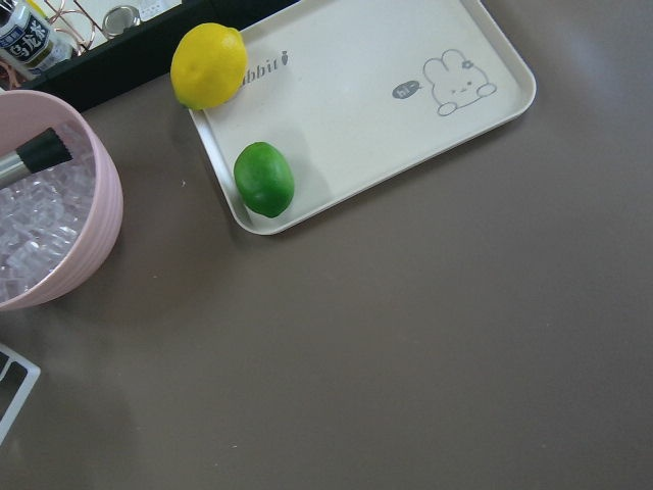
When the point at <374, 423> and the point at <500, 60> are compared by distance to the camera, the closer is the point at <374, 423>.
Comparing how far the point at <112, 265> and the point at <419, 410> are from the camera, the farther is the point at <112, 265>.
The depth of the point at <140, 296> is 45 cm.
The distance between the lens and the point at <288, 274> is 43 cm.
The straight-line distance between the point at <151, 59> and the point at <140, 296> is 25 cm.
